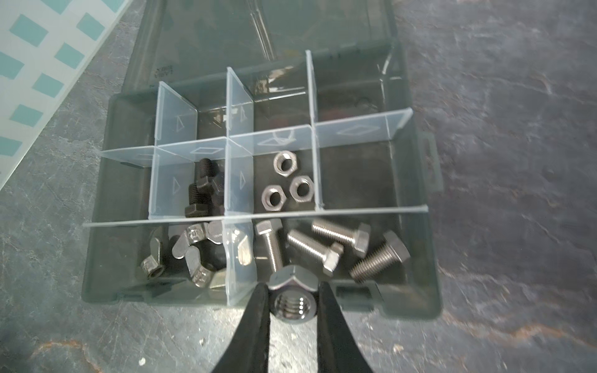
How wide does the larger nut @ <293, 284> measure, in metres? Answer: 0.018 m
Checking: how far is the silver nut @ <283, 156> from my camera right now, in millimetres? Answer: 212 mm
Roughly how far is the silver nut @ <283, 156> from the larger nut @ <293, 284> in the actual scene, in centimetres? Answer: 14.0 cm
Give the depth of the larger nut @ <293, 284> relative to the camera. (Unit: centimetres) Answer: 8.7 cm
